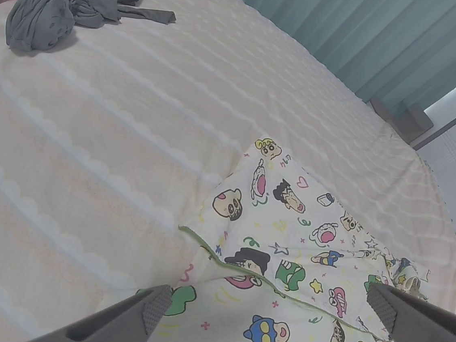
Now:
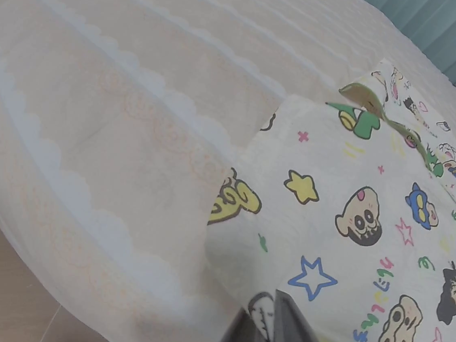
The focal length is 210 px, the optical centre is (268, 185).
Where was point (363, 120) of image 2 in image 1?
[178, 298]
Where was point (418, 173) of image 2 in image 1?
[260, 304]
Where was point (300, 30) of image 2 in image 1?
[146, 140]
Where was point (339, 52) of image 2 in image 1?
[194, 156]
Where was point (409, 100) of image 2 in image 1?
[282, 185]
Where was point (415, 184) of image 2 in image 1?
[256, 316]
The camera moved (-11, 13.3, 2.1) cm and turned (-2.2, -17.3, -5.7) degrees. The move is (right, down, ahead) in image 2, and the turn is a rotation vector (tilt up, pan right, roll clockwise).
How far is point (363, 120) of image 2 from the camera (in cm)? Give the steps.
Match in image 1: (178, 298)
Lens distortion: too large to triangulate
Estimated depth: about 14.8 cm
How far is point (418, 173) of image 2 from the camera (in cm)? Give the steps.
Match in image 1: (260, 304)
Lens distortion: too large to triangulate
Estimated depth: about 17.9 cm
